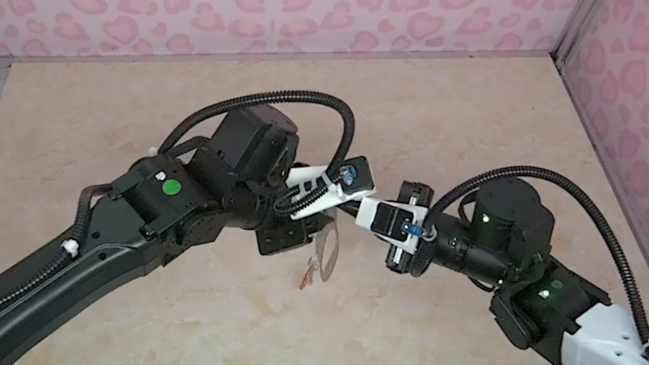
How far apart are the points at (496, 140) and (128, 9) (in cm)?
72.9
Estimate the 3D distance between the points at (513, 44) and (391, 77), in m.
0.278
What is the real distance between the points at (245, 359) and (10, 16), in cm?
77.6
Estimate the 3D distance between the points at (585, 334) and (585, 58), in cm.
81.9
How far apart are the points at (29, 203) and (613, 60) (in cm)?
107.7
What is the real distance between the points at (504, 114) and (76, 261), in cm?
93.0
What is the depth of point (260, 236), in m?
0.650
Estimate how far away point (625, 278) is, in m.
0.542
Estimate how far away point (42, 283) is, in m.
0.446
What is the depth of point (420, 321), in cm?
88.9
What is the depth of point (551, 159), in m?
1.070
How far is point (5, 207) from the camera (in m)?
1.019
